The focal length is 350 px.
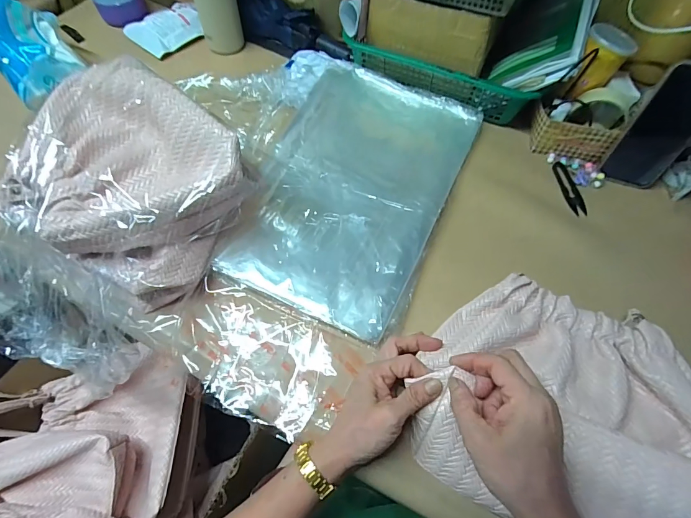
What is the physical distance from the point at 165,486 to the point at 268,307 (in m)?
0.35

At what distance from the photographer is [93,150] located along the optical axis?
0.43m

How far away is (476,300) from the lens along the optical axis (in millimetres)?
401

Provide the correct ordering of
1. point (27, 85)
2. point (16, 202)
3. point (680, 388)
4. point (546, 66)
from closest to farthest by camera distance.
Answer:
point (680, 388)
point (16, 202)
point (546, 66)
point (27, 85)

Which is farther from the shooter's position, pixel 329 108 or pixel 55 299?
pixel 329 108

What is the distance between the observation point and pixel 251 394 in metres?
0.37

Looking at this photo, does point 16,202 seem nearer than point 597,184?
Yes

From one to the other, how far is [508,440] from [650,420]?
0.19m

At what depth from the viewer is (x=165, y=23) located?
0.70 meters

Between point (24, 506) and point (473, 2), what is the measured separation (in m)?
0.91

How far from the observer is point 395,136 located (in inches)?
21.73

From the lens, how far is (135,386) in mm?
635

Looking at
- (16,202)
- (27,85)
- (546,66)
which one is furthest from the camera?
(27,85)

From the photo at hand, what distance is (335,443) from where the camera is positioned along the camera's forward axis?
0.31 m

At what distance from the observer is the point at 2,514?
0.43 metres

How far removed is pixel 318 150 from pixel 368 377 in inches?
13.53

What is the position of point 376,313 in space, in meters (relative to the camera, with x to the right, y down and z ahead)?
(0.037, 0.064, 0.408)

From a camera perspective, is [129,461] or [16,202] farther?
[129,461]

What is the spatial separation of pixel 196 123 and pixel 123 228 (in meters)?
0.14

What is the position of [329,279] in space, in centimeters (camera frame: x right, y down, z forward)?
(-2.0, 2.6, 42.8)

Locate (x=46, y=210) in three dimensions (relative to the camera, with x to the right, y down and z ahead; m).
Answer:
(-0.310, -0.050, 0.361)

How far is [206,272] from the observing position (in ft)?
1.36

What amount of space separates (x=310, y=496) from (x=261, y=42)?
0.79 metres
